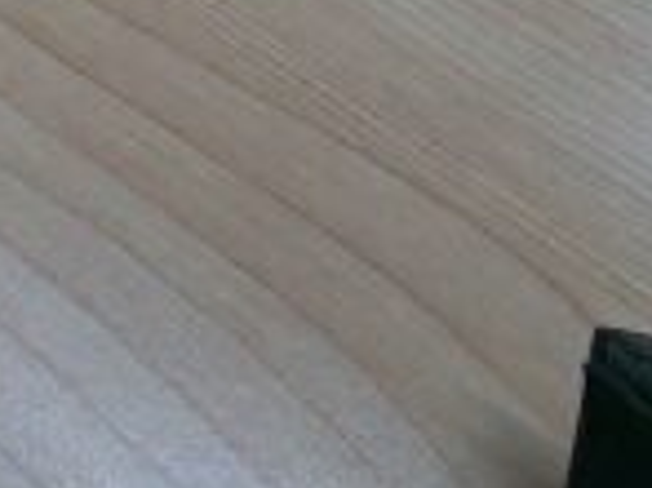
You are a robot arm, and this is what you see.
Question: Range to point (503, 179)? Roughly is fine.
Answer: around 13 cm

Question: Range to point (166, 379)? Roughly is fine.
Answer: around 11 cm

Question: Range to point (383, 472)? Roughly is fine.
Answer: around 11 cm

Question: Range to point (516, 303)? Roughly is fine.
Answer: around 12 cm

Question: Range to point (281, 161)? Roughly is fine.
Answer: around 13 cm

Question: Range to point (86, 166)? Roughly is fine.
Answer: around 12 cm

